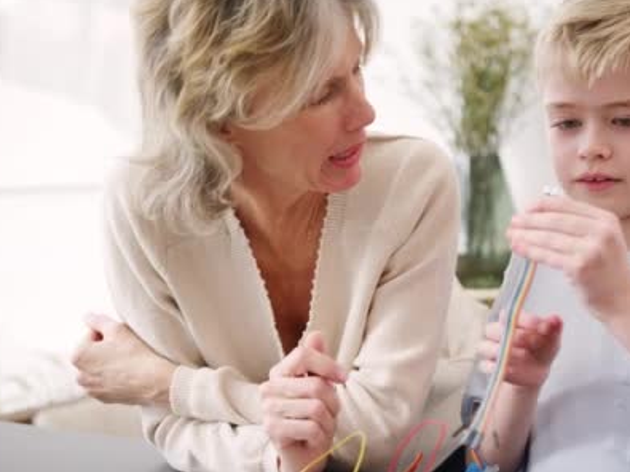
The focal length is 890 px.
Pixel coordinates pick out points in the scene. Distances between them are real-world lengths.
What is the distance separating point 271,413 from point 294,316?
0.33 meters

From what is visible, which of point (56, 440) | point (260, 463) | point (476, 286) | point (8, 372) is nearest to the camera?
point (260, 463)

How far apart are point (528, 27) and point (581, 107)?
125 cm

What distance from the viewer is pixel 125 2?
2.96 m

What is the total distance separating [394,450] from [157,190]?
0.45 metres

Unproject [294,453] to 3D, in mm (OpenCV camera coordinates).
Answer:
(-22, 235, 960)

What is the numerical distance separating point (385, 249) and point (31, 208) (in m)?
2.35

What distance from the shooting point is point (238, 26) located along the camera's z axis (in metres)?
1.08

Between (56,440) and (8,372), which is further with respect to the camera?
(8,372)

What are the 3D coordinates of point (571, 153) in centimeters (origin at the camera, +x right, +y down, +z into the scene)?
(27, -9, 92)

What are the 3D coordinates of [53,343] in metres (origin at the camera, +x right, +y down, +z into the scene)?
(-0.94, 0.39, 3.23)

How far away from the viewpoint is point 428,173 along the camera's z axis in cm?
119

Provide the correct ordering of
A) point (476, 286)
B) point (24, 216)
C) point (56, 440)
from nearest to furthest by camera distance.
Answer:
point (56, 440)
point (476, 286)
point (24, 216)

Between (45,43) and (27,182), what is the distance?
1.61ft

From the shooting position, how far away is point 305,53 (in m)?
1.08

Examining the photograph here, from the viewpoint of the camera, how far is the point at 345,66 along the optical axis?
1.11m

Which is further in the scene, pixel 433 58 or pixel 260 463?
pixel 433 58

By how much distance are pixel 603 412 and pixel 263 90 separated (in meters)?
0.55

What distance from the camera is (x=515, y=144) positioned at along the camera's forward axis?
2.20 metres

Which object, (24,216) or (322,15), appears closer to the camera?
(322,15)

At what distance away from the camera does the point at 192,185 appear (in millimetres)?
1163

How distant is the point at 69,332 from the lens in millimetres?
3203

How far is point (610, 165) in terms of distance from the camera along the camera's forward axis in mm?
897
